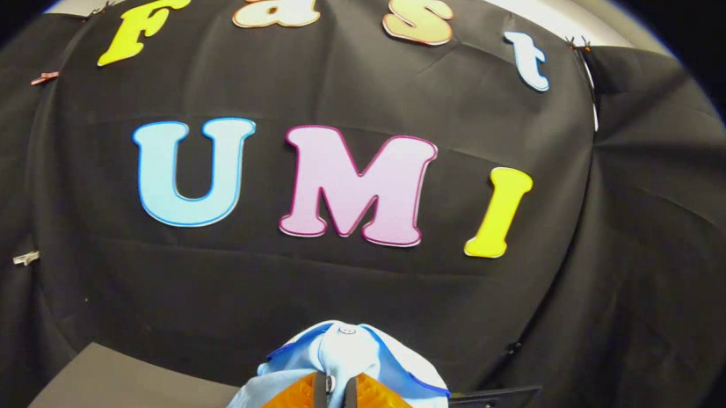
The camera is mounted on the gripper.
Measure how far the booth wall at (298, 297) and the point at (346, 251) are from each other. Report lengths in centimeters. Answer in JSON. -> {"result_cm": 20.8}
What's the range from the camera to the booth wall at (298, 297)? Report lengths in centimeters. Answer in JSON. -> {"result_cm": 74.8}
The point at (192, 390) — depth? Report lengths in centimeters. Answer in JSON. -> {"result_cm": 29.8}
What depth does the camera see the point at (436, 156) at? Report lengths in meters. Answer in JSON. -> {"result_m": 0.736}
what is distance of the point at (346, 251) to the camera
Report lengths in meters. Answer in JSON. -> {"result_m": 0.745}
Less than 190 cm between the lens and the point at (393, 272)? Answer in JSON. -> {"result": true}
